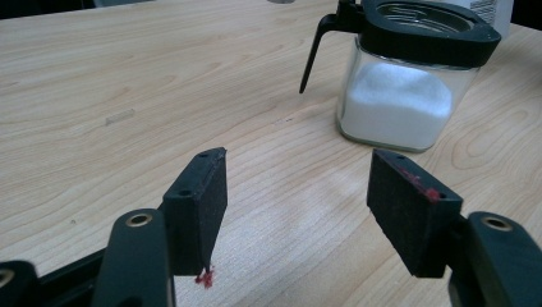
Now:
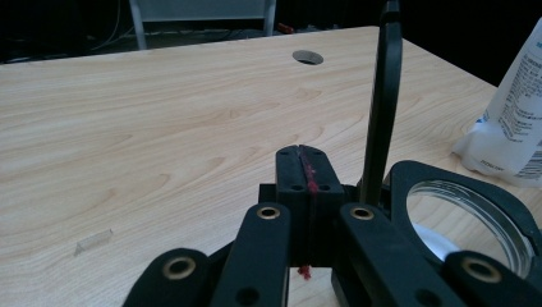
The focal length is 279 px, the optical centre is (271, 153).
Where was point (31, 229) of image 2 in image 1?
[62, 114]
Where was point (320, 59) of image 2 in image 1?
[291, 0]
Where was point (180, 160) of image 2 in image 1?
[182, 66]
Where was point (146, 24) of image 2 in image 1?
hidden
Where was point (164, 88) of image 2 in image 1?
[154, 26]
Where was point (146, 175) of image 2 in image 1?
[154, 77]
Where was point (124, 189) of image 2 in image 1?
[137, 86]
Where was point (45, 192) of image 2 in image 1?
[66, 93]
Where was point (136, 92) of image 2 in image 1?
[128, 30]
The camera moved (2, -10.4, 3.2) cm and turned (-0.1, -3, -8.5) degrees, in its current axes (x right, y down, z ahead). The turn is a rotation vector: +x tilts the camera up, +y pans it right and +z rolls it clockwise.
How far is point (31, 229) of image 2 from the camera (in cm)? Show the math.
Same point in image 1: (62, 114)
Lens distortion: small
With the camera's turn undone = (62, 114) rotated by (0.1, 3, 8.5) degrees = (92, 87)
Parallax in y = 87 − 229 = -142 px
Pixels from centre = 87 − 153 = -66 px
Depth = (focal length × move down − pixels from centre × move ahead) ÷ parallax = (279 × (-10.4) − (-66) × 3.2) ÷ (-142) = (-2901.6 − (-211.2)) ÷ (-142) = -2690.4 ÷ (-142) = 18.9 cm
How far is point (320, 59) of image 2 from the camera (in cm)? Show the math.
Same point in image 1: (291, 0)
Lens distortion: small
With the camera's turn undone = (291, 0) rotated by (0.1, 3, 8.5) degrees = (328, 4)
Parallax in y = 4 − 59 = -55 px
Pixels from centre = 4 − 153 = -149 px
Depth = (focal length × move down − pixels from centre × move ahead) ÷ parallax = (279 × (-10.4) − (-149) × 3.2) ÷ (-55) = (-2901.6 − (-476.8)) ÷ (-55) = -2424.8 ÷ (-55) = 44.1 cm
